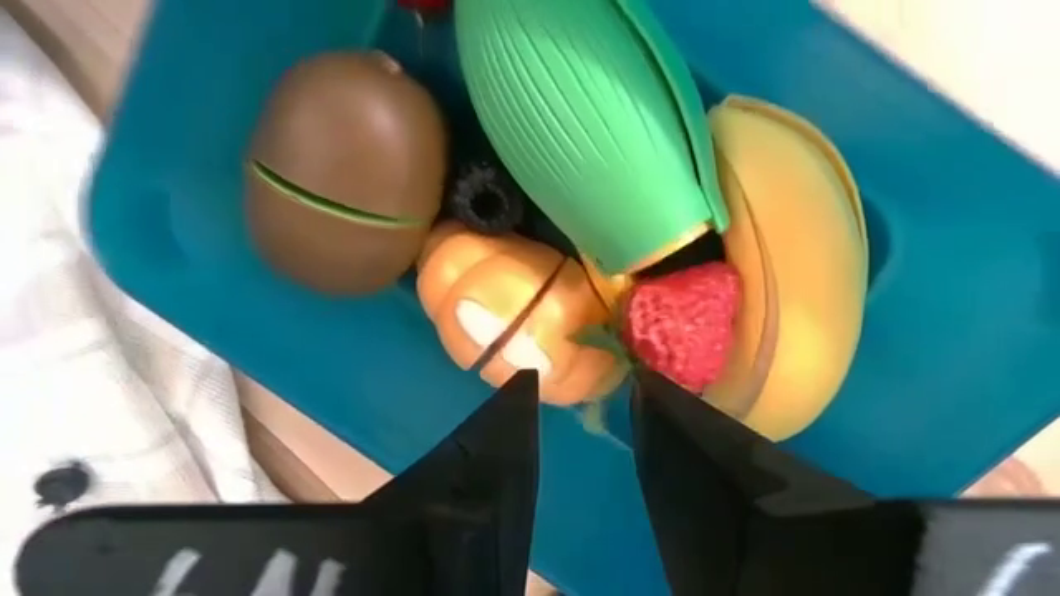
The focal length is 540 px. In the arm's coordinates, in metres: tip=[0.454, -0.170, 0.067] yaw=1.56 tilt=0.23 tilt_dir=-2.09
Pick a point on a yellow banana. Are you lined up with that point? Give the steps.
Yellow banana: at (809, 264)
Going straight down, the gripper lands at: (609, 332)
Error right in the image ≈ 0.048 m
Error up in the image ≈ 0.022 m
Image right, in the arm's axes = (cos(yaw), sin(yaw)) = (cos(1.56), sin(1.56)) = (0.011, 1.000)
Image up, in the arm's axes = (-sin(yaw), cos(yaw)) = (-1.000, 0.011)
Move = error right · image right + error up · image up = 0.048 · (0.011, 1.000) + 0.022 · (-1.000, 0.011) = (-0.021, 0.048) m
Goal = tip + move = (0.454, -0.170) + (-0.021, 0.048) = (0.433, -0.122) m
Length of the move = √((-0.021)² + 0.048²) = 0.052 m
Lined up (within 0.02 m)? 0.052 ≥ 0.02, so no
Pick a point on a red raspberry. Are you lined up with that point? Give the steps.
Red raspberry: at (679, 323)
Going straight down, the gripper lands at: (609, 332)
Error right in the image ≈ 0.017 m
Error up in the image ≈ 0.006 m
Image right, in the arm's axes = (cos(yaw), sin(yaw)) = (cos(1.56), sin(1.56)) = (0.011, 1.000)
Image up, in the arm's axes = (-sin(yaw), cos(yaw)) = (-1.000, 0.011)
Move = error right · image right + error up · image up = 0.017 · (0.011, 1.000) + 0.006 · (-1.000, 0.011) = (-0.006, 0.017) m
Goal = tip + move = (0.454, -0.170) + (-0.006, 0.017) = (0.448, -0.153) m
Length of the move = √((-0.006)² + 0.017²) = 0.018 m
Lined up (within 0.02 m)? 0.018 < 0.02, so yes
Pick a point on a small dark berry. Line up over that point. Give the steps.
Small dark berry: at (482, 197)
Going straight down, the gripper lands at: (609, 332)
Error right in the image ≈ -0.036 m
Error up in the image ≈ 0.036 m
Image right, in the arm's axes = (cos(yaw), sin(yaw)) = (cos(1.56), sin(1.56)) = (0.011, 1.000)
Image up, in the arm's axes = (-sin(yaw), cos(yaw)) = (-1.000, 0.011)
Move = error right · image right + error up · image up = -0.036 · (0.011, 1.000) + 0.036 · (-1.000, 0.011) = (-0.036, -0.036) m
Goal = tip + move = (0.454, -0.170) + (-0.036, -0.036) = (0.418, -0.206) m
Length of the move = √((-0.036)² + (-0.036)²) = 0.051 m
Lined up to begin with (within 0.02 m)? 0.051 ≥ 0.02, so no
